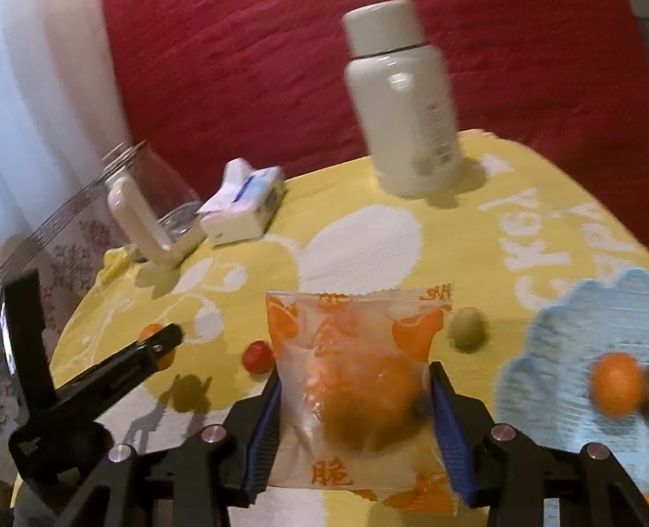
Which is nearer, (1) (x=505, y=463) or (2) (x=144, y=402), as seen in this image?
(1) (x=505, y=463)

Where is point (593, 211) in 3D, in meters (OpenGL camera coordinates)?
(0.294, 0.065, -0.274)

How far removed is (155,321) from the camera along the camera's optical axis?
0.381m

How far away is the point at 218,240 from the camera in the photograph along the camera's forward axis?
0.468 meters

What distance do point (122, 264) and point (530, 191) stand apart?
64.8cm

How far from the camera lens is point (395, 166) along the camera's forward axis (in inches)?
15.31

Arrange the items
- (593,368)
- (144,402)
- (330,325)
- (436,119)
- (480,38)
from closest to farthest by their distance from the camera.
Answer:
(330,325) < (593,368) < (144,402) < (436,119) < (480,38)

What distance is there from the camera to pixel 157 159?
0.454 metres

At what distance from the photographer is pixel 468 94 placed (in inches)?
29.16

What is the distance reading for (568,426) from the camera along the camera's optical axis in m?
0.134

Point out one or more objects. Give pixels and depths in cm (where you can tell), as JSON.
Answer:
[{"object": "small red tomato", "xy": [257, 355], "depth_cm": 25.6}, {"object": "pale blue lace-edged fruit basket", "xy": [575, 323]}, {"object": "green-brown small fruit", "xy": [467, 334], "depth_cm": 20.9}]

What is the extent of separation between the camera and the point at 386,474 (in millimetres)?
90

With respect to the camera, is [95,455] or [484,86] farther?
[484,86]

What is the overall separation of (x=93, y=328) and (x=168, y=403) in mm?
263

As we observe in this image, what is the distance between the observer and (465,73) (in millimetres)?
720

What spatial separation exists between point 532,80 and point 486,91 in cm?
14.7

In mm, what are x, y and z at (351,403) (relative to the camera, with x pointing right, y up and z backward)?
(8, -43, -95)

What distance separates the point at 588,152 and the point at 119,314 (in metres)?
1.169
